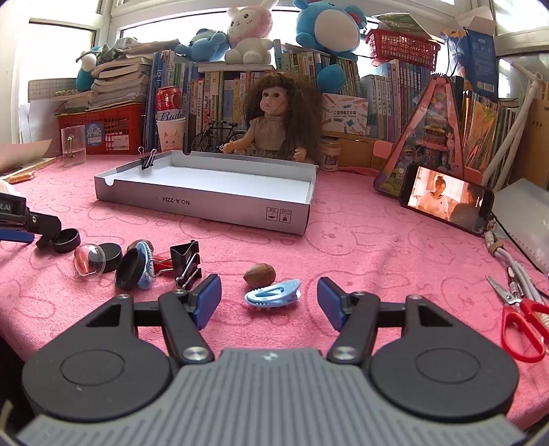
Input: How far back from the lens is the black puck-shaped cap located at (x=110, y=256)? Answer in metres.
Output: 0.186 m
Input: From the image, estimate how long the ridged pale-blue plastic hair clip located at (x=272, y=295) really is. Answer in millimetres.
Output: 36 mm
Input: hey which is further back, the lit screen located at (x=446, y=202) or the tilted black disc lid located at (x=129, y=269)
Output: the lit screen
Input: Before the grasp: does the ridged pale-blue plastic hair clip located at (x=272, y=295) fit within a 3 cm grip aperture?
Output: yes
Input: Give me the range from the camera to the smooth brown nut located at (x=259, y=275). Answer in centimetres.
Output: 18.4 cm
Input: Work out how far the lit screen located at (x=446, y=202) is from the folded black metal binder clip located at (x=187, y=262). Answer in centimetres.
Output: 39.9 cm
